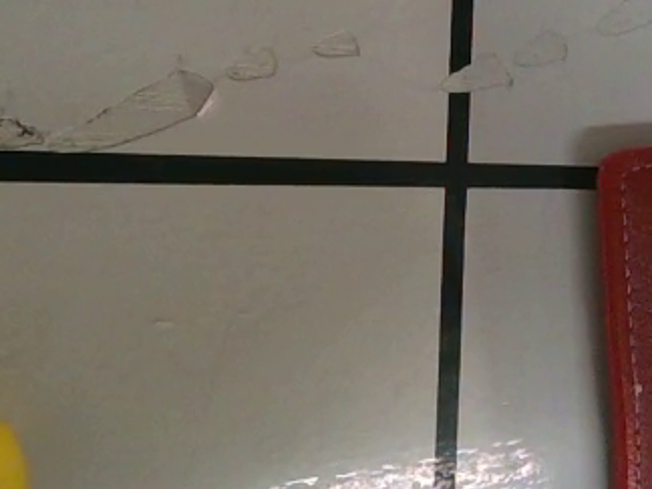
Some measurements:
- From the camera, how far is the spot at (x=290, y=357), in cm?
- Somewhere near 11.8 centimetres.
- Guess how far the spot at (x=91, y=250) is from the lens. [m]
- Estimated at 0.107 metres.
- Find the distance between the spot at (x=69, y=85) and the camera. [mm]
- About 103 millimetres from the camera.
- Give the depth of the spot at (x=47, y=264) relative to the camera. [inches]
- The depth is 4.1 inches.
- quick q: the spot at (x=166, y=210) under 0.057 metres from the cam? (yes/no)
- No
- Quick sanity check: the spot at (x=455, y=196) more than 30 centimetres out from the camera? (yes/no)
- No
